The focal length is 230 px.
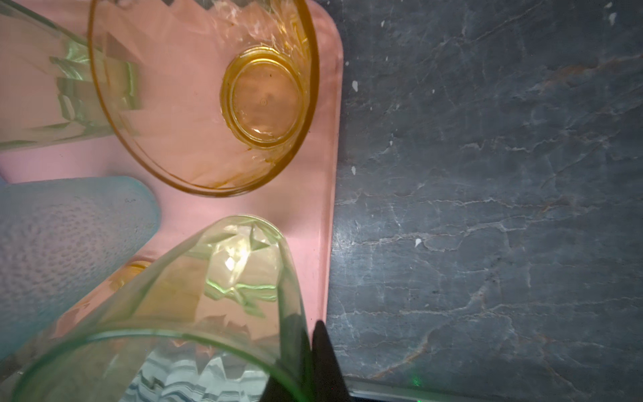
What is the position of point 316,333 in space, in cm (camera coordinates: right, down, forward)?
(0.4, 4.5, 8.2)

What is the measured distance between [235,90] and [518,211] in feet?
0.764

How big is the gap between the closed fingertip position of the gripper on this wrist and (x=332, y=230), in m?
0.105

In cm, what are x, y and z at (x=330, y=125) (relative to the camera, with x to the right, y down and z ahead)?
(1.7, -5.2, 16.5)

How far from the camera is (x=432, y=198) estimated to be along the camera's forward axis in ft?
0.584

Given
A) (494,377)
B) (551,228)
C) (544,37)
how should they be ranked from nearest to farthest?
(544,37) → (551,228) → (494,377)

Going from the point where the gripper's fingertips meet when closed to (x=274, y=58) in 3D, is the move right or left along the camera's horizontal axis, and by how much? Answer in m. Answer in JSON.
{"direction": "left", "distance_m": 0.022}

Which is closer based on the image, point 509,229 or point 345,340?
point 509,229

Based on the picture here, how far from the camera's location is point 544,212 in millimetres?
173

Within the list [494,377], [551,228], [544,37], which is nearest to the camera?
[544,37]

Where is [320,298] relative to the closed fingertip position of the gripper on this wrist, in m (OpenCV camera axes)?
(0.013, 0.034, 0.113)

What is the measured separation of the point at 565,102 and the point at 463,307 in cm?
16.4

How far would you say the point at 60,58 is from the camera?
0.123 metres

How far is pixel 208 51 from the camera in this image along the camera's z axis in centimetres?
16.0

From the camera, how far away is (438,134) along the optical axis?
16.5 cm

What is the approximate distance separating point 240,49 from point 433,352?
0.981 feet

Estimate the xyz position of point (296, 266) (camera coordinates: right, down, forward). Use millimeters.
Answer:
(-10, 54, 201)

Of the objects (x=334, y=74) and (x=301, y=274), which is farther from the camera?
(x=301, y=274)

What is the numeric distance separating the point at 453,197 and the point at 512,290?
0.323 ft

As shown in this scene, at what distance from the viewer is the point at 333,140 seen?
0.164 meters

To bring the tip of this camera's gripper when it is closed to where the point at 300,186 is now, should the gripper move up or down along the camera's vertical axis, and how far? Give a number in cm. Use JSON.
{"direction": "up", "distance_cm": 6.2}

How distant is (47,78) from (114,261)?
4.11 inches

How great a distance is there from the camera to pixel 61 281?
0.116 meters

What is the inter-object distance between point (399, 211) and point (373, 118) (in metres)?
0.072

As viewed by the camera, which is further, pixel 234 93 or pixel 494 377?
pixel 494 377

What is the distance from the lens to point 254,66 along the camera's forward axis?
0.521ft

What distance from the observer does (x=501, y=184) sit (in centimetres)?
17.0
